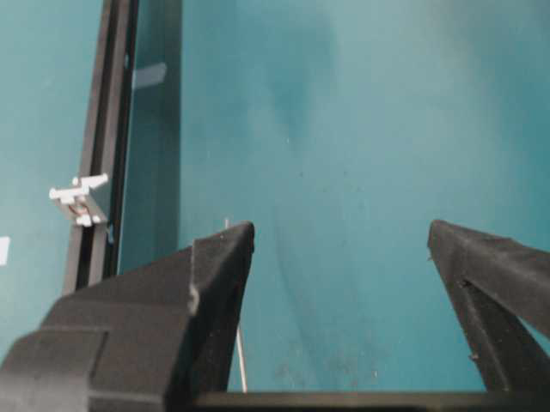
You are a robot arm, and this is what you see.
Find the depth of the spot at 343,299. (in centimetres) 29.2 centimetres
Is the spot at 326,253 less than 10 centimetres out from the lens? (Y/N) N
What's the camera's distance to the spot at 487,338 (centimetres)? 12.5 centimetres
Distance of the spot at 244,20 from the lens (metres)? 0.417 metres
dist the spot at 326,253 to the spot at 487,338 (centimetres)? 18.3 centimetres
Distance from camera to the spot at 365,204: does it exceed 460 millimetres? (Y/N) N
